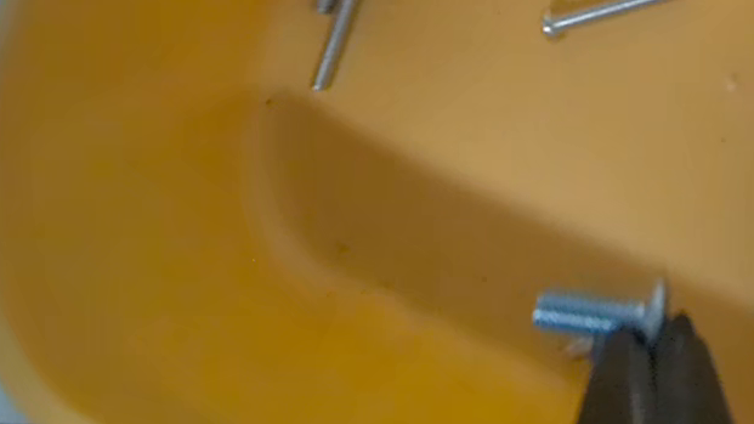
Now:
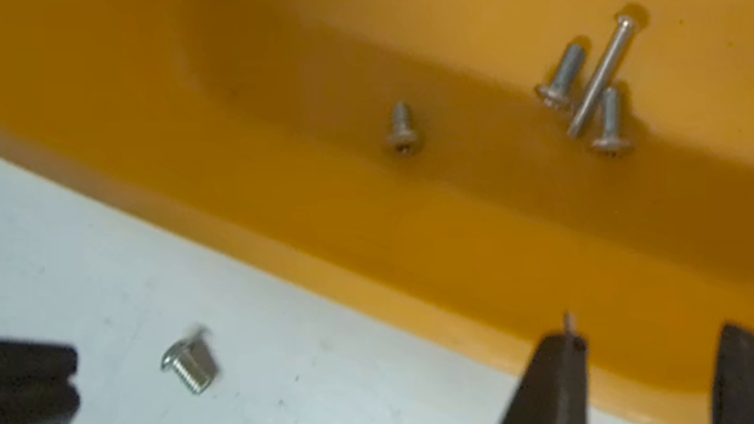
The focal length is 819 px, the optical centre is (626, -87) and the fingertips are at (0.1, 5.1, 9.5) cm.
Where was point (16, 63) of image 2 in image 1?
[54, 241]
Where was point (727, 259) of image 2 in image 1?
out of view
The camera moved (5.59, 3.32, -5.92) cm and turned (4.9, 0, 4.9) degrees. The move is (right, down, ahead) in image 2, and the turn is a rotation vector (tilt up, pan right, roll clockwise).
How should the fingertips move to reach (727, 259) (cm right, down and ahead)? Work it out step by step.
In image 1: out of view, so can't triangulate
Estimated depth ≈ 19.5 cm
Right of the camera ≈ 2.4 cm
Down from the camera ≈ 7.7 cm
Offset = (right, down, depth) − fingertips = (2.4, 7.7, 19.5) − (0.1, 5.1, 9.5) = (2.3, 2.6, 10.0) cm
Between the fingers? no
